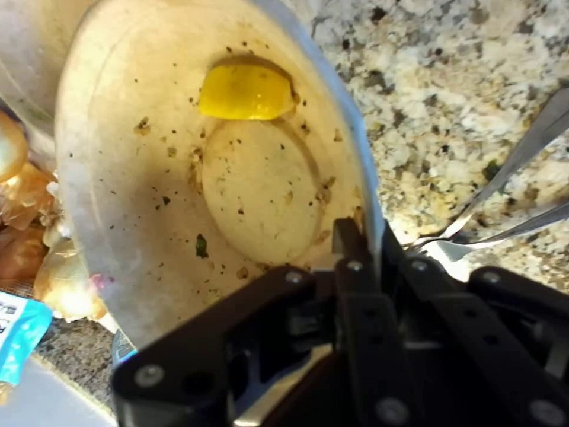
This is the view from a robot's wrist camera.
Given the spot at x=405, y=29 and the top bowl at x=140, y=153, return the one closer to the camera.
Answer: The top bowl at x=140, y=153
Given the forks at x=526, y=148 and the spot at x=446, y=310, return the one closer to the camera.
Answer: The spot at x=446, y=310
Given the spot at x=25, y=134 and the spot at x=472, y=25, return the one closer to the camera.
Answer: The spot at x=472, y=25
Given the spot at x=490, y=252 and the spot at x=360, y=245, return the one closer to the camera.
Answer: The spot at x=360, y=245
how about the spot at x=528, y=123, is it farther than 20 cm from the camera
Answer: Yes
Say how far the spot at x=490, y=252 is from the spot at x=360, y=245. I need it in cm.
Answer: 22.9 cm
